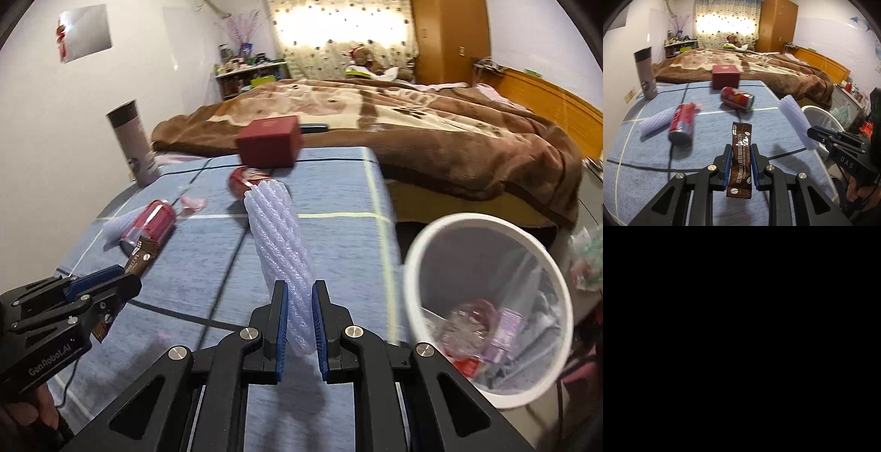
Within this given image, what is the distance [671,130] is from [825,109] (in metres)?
1.288

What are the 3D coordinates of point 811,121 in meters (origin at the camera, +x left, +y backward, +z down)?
(-0.300, -0.380, 0.003)

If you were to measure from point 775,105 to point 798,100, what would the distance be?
565 mm

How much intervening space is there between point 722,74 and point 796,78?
0.690 meters

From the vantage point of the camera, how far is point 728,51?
1295 millimetres

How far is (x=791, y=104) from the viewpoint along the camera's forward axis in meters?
0.176

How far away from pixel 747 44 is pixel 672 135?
259.7 cm

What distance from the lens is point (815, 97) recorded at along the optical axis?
79.1 cm

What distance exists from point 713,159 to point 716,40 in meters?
2.679

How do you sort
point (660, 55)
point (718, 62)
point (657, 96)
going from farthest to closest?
point (660, 55)
point (718, 62)
point (657, 96)

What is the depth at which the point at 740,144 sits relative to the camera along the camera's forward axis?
0.398ft

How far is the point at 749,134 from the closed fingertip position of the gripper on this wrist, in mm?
21

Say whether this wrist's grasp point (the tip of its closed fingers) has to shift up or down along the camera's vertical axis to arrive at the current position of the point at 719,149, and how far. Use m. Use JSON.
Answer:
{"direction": "down", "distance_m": 0.022}

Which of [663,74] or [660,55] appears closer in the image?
[663,74]

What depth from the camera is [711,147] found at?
0.202m

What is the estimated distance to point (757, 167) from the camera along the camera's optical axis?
79 millimetres

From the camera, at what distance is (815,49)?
1163 millimetres

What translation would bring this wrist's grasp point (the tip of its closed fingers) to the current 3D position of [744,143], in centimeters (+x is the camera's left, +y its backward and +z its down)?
(-0.5, 0.8, -0.7)

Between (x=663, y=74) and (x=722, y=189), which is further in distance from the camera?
(x=663, y=74)

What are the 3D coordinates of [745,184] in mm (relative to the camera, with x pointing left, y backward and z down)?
(-5, -92, 63)

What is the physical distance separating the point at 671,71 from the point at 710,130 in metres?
0.624

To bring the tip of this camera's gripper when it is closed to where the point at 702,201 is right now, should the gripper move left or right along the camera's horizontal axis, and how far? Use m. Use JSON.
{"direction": "left", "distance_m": 0.021}

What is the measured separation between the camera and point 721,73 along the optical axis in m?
0.334

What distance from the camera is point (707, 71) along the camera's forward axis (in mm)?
661

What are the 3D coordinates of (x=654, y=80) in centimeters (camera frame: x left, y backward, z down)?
(32.4, -28.5, -15.1)

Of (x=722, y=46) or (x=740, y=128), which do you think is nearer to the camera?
(x=740, y=128)

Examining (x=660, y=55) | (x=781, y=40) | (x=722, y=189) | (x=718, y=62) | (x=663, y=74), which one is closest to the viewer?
(x=722, y=189)
